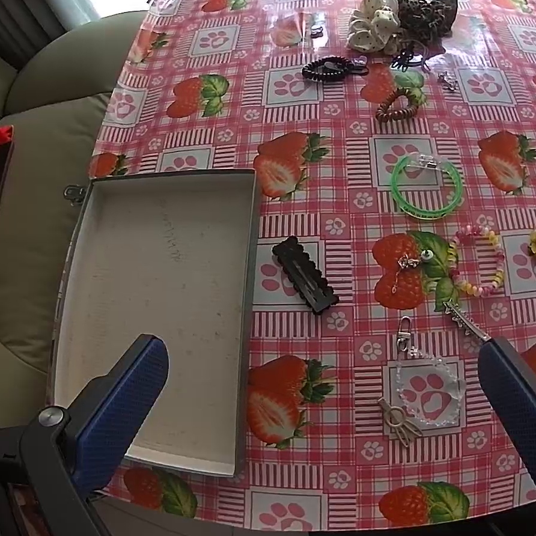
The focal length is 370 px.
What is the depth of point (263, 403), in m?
0.312
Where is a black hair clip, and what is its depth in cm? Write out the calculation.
Location: (291, 256)
Edge pixels: (281, 242), (327, 307)
Size in pixels = sqrt((327 - 281)^2 + (307 - 242)^2) = 80 px
True size: about 7.8 cm
Distance = focal length * true size / size in pixels = 370 * 7.8 / 80 = 36.1 cm
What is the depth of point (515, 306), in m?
0.327
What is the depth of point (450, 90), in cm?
43.3
